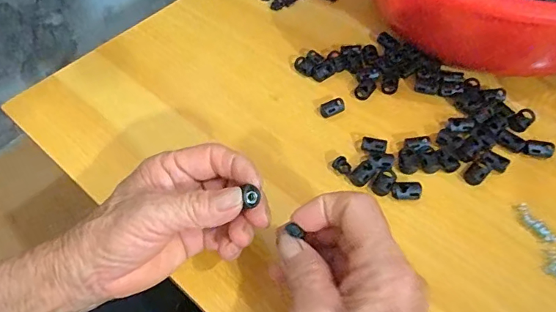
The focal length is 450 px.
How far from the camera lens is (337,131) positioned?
37.2cm

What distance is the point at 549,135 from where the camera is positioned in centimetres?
35.3

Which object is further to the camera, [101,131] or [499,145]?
[101,131]

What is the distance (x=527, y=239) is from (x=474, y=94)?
132 mm

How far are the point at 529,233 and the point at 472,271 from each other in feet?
0.175

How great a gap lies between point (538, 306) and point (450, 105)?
0.555 ft

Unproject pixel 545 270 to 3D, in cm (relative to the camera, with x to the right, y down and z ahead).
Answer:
(17.4, 7.5, 29.0)

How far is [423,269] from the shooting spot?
0.294 meters

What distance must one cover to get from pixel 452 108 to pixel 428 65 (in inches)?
1.97

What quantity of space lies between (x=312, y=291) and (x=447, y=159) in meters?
0.178

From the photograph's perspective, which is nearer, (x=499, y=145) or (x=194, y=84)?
(x=499, y=145)

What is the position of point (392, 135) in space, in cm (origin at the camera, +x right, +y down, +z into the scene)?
(9.4, -1.7, 36.7)

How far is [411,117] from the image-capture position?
1.232 feet

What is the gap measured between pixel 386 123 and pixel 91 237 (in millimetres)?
242

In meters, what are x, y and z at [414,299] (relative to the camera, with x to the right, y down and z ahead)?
(0.062, 0.066, 0.204)

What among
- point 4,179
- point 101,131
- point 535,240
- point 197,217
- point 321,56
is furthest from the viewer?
point 4,179

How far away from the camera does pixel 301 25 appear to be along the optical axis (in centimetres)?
45.9

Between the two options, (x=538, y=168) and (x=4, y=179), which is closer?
(x=538, y=168)

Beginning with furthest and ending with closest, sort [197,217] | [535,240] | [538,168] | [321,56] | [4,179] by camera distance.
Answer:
[4,179] → [321,56] → [538,168] → [535,240] → [197,217]

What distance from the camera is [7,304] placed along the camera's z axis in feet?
0.854

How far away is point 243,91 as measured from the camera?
403 millimetres

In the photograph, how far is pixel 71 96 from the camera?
40.4 cm

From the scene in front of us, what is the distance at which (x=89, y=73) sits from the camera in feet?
1.393
